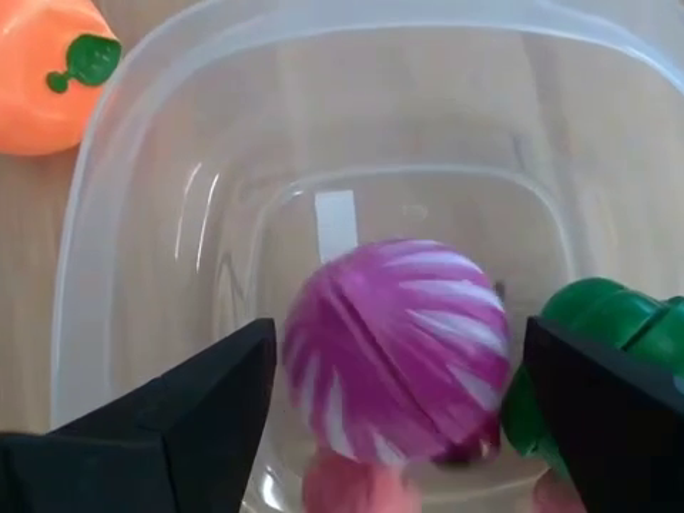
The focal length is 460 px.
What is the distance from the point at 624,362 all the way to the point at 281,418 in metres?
0.100

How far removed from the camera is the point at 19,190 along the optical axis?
0.150m

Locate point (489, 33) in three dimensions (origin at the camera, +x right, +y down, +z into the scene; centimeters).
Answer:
(5.1, -7.7, 15.9)

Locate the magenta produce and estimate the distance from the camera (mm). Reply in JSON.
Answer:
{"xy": [396, 349], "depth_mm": 76}

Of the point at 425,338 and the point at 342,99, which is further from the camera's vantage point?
the point at 342,99

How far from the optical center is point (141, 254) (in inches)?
5.85

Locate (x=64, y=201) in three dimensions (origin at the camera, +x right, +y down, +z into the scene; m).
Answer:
(-0.087, -0.017, 0.150)

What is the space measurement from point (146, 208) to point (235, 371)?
8.9 centimetres

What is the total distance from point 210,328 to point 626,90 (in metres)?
0.162

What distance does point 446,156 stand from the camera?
0.154 metres

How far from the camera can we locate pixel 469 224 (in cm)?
15.1

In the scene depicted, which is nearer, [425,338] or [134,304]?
[425,338]

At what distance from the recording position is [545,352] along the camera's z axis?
0.307ft

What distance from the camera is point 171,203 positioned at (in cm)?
15.1

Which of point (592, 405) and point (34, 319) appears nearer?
point (592, 405)

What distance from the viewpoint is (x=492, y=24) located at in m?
0.159

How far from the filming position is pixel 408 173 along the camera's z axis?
0.153 m

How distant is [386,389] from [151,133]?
0.121 metres
